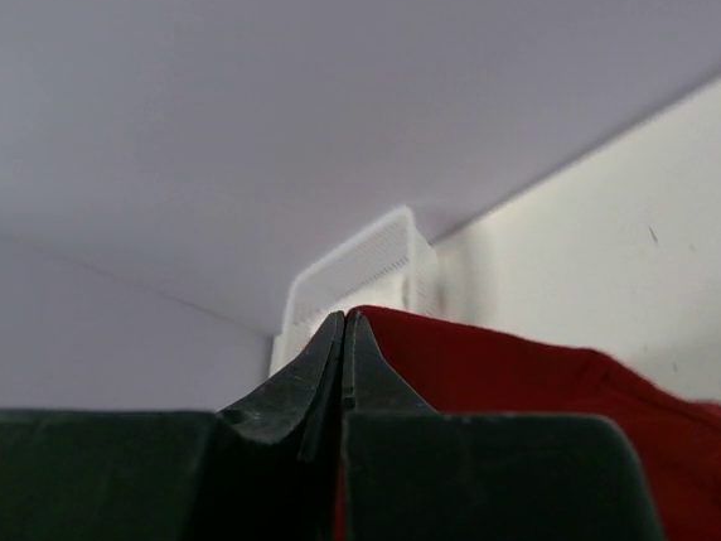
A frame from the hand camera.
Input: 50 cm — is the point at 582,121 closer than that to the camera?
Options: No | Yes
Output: No
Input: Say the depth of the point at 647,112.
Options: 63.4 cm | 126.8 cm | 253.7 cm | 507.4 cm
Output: 63.4 cm
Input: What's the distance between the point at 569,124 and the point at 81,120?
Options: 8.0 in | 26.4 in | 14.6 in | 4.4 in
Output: 26.4 in
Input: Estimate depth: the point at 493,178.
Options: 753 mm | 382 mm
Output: 753 mm
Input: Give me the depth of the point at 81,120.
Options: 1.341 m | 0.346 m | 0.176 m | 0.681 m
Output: 0.681 m
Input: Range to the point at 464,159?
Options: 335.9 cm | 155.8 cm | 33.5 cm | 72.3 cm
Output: 72.3 cm
